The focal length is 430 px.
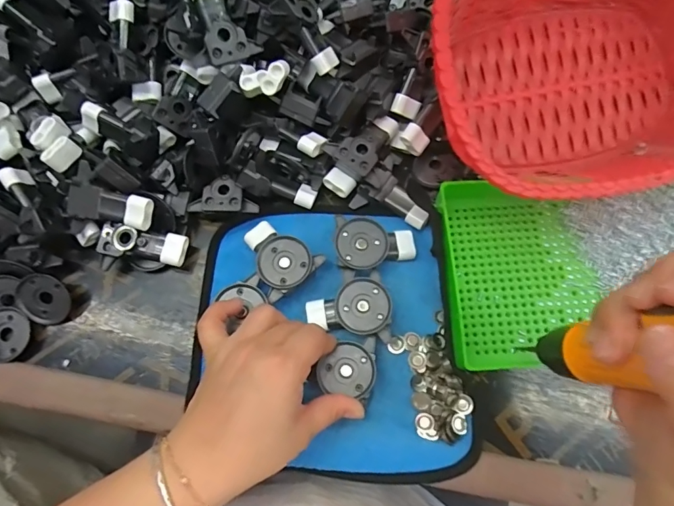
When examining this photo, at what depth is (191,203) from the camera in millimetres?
364

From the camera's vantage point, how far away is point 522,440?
32.7cm

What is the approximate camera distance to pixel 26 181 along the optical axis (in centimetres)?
35.0

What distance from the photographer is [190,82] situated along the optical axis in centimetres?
38.2

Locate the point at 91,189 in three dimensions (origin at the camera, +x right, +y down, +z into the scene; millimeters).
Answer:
(-192, -50, 338)

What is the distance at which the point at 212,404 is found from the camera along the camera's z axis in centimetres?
25.7

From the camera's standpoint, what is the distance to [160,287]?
0.365 m

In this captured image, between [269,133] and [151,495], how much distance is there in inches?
10.81

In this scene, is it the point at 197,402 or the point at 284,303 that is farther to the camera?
the point at 284,303

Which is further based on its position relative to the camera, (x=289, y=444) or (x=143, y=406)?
(x=143, y=406)

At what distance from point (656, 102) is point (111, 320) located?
503 millimetres

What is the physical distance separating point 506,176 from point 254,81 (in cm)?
21.1

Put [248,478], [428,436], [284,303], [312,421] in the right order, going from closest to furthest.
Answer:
1. [248,478]
2. [312,421]
3. [428,436]
4. [284,303]

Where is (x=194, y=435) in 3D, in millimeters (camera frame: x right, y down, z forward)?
(-82, 105, 249)

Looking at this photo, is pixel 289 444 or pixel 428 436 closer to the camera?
pixel 289 444

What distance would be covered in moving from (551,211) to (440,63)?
17.1 cm

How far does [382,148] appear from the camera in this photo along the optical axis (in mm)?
377

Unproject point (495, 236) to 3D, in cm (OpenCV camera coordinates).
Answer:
(13.3, -1.4, 36.1)

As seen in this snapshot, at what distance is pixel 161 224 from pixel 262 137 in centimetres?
11.3

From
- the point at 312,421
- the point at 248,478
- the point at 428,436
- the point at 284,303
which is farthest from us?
the point at 284,303

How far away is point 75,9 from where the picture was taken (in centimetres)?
40.0

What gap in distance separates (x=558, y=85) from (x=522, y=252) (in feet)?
0.472

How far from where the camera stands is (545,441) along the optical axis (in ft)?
1.085
